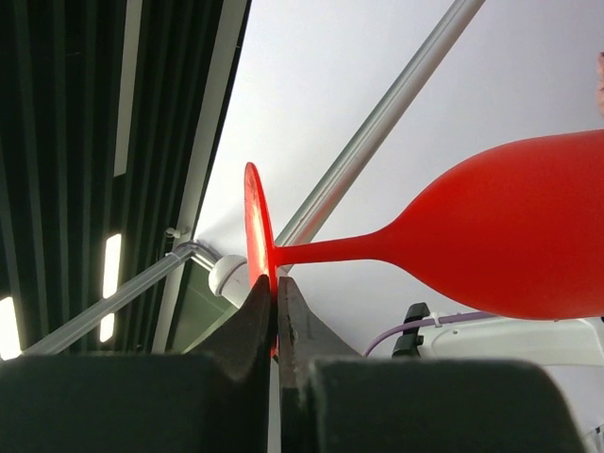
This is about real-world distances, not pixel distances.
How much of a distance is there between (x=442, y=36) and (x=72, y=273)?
264.6 centimetres

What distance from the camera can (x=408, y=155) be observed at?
0.712m

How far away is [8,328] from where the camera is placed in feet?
7.081

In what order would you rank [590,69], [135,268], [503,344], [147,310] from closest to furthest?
[503,344] < [590,69] < [135,268] < [147,310]

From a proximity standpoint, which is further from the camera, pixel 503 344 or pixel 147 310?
pixel 147 310

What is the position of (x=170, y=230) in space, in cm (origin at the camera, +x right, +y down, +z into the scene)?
(-102.0, 3.3, 310.0)

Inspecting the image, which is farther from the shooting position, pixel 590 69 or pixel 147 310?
pixel 147 310

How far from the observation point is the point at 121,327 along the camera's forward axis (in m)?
3.438

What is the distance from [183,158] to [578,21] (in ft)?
8.261

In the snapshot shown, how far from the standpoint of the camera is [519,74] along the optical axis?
1.918 ft

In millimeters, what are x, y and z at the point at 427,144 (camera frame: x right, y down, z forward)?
(206, -135, 689)

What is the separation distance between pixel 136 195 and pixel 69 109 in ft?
2.677

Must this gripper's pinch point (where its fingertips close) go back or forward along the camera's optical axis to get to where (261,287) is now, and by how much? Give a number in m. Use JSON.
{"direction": "back", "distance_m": 0.022}

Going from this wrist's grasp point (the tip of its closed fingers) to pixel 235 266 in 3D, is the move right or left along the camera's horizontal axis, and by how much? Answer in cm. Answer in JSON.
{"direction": "left", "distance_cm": 3.3}

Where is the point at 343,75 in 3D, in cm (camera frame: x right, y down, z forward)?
(6.9, -25.9, 71.0)

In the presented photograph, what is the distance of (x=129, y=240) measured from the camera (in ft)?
9.015

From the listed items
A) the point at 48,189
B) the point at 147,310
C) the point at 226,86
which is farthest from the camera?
the point at 147,310

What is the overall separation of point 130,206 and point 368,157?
99.52 inches

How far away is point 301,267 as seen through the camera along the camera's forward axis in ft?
3.085

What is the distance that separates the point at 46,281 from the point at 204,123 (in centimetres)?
136.1

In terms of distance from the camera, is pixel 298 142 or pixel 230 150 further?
pixel 230 150

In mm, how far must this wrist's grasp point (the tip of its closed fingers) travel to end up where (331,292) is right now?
797

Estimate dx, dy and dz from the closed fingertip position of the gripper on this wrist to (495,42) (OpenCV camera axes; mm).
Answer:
(277, -275, 432)

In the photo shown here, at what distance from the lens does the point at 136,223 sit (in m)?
2.696

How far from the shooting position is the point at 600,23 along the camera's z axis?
0.522 m

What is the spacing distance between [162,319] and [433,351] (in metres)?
3.729

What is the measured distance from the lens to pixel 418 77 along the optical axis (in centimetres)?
30.7
